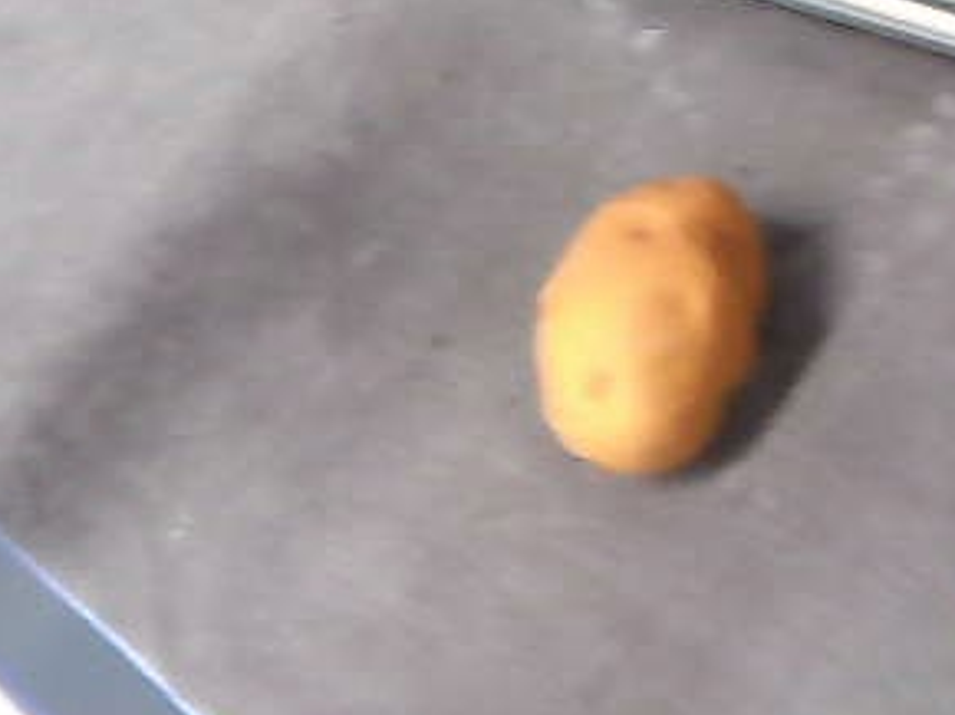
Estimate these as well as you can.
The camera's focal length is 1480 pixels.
On a centred gripper, which side is a bumper pad against the potato least needed, right or left?
Left.

Which half of the photo would a careless crop have to discard to lose the potato, left or right?
Right.

